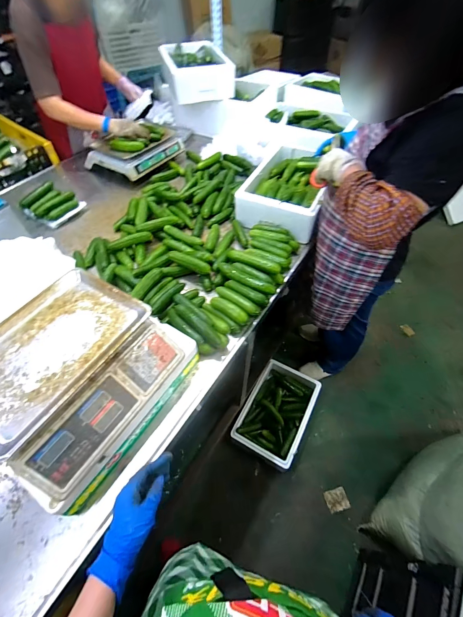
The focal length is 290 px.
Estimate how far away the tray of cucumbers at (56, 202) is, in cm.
109.8
